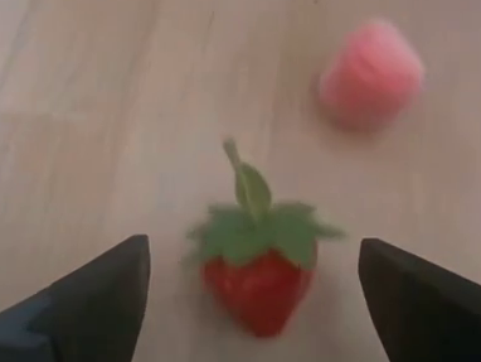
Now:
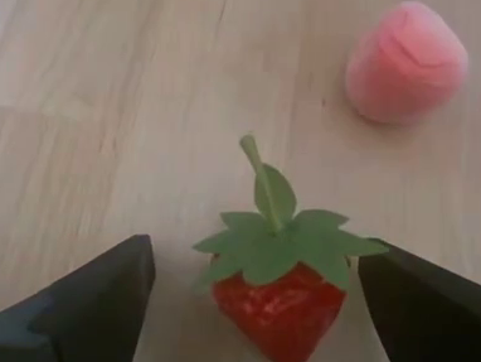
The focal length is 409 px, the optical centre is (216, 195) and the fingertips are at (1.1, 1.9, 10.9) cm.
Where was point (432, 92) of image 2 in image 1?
[393, 101]
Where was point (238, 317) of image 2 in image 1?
[220, 294]
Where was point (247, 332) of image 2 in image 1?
[227, 307]
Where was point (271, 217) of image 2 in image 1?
[248, 209]
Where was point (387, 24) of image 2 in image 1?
[353, 41]
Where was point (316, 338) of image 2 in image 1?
[288, 312]
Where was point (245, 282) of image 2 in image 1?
[226, 264]
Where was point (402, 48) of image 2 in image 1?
[365, 62]
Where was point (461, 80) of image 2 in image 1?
[418, 90]
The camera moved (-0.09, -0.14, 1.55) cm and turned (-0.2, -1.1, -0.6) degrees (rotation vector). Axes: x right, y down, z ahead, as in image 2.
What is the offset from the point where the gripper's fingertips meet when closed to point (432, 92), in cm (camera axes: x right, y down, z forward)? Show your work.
Same point in image 1: (393, 101)
Lens distortion: small
With the camera's turn undone = (393, 101) rotated by (0.2, 1.1, 0.6) degrees = (404, 101)
Disparity in x = 404 - 432 = -28 px
Pixels from centre = 404 - 216 = 188 px
Depth = (focal length × move right - pixels from centre × move ahead) / disparity = (409 × (-0.09) - 188 × 1.55) / (-28) = (-36.81 - 291.4) / (-28) = -328.21 / (-28) = 11.7 cm
Right of the camera = (x - centre x) × depth / focal length = (432 - 216) × 11.7 / 409 = 6.2 cm
Down from the camera = (y - centre y) × depth / focal length = (92 - 195) × 11.7 / 409 = -2.9 cm
From the fingertips = (right, down, depth) - fingertips = (6.2, -2.9, 11.7) - (1.1, 1.9, 10.9) = (5.1, -4.8, 0.8) cm
Between the fingers? no
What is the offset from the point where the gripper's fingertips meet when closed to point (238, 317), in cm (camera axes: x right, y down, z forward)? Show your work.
Same point in image 1: (220, 294)
Lens distortion: small
With the camera's turn undone = (220, 294) rotated by (0.2, 1.1, 0.6) degrees = (227, 293)
Disparity in y = 293 - 317 = -24 px
Pixels from centre = 293 - 195 = 98 px
Depth = (focal length × move down - pixels from centre × move ahead) / disparity = (409 × (-0.14) - 98 × 1.55) / (-24) = (-57.26 - 151.9) / (-24) = -209.16 / (-24) = 8.7 cm
Right of the camera = (x - centre x) × depth / focal length = (238 - 216) × 8.7 / 409 = 0.5 cm
Down from the camera = (y - centre y) × depth / focal length = (317 - 195) × 8.7 / 409 = 2.6 cm
From the fingertips = (right, down, depth) - fingertips = (0.5, 2.6, 8.7) - (1.1, 1.9, 10.9) = (-0.6, 0.7, -2.2) cm
Between the fingers? yes
